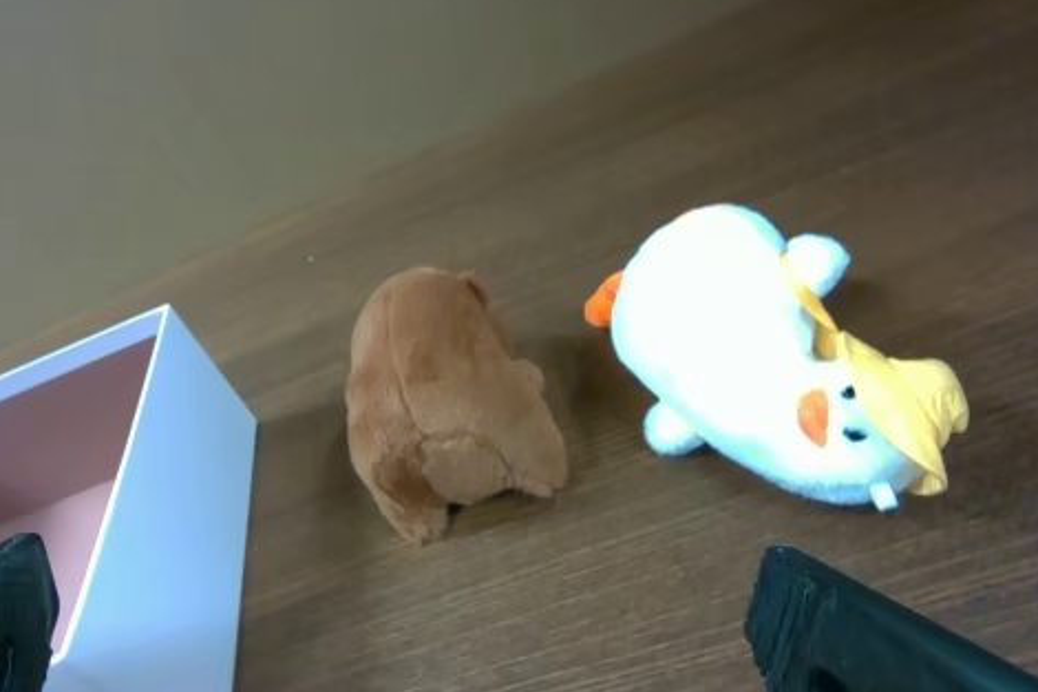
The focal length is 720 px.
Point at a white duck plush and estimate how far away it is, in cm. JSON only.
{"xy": [831, 414], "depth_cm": 22.7}
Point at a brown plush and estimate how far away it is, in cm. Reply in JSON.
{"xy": [453, 432], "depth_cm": 26.0}
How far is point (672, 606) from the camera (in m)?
0.239
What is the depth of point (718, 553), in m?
0.246
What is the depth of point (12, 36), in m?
0.521
